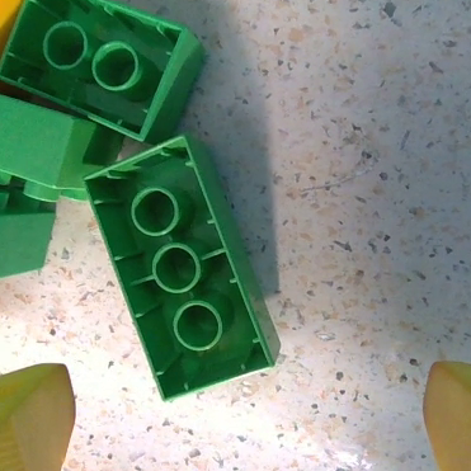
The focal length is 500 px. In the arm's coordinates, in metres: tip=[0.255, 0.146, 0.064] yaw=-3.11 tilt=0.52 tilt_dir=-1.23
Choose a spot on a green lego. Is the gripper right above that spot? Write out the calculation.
Green lego: at (180, 268)
Where the gripper would land: (270, 344)
Offset right in the image ≈ -0.025 m
Offset up in the image ≈ 0.019 m
Image right, in the arm's axes = (cos(yaw), sin(yaw)) = (cos(-3.11), sin(-3.11)) = (-1.000, -0.032)
Image up, in the arm's axes = (-sin(yaw), cos(yaw)) = (0.032, -1.000)
Move = offset right × image right + offset up × image up = -0.025 × (-1.000, -0.032) + 0.019 × (0.032, -1.000) = (0.026, -0.018) m
Target = tip + move = (0.255, 0.146) + (0.026, -0.018) = (0.281, 0.128) m
Length of the move = √(0.026² + (-0.018)²) = 0.032 m
Lined up (within 0.02 m)? 0.032 ≥ 0.02, so no
